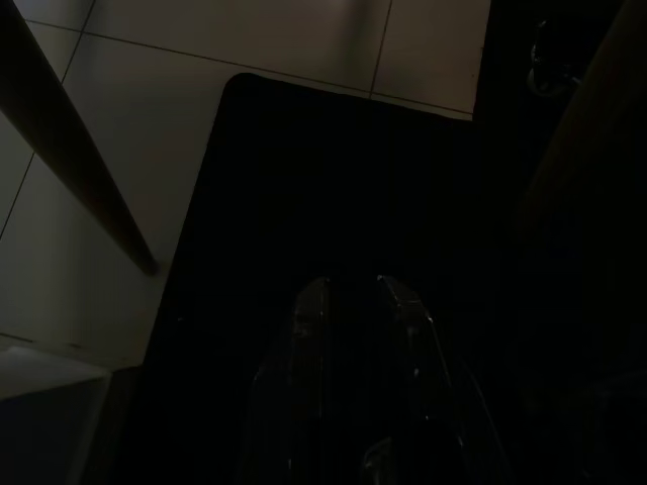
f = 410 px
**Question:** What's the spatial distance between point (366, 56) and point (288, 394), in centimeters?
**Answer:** As the crow flies, point (366, 56) to point (288, 394) is 80.8 cm.

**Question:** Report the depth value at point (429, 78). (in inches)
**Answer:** The camera is separated from point (429, 78) by 29.9 in.

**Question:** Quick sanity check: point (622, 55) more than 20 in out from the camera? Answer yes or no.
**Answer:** No

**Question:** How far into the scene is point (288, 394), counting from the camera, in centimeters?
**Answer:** The depth of point (288, 394) is 6.4 cm.

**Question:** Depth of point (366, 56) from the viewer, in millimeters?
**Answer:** In camera coordinates, point (366, 56) has a depth of 771 mm.

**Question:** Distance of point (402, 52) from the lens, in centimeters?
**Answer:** The estimated depth of point (402, 52) from the camera is 76.9 cm.

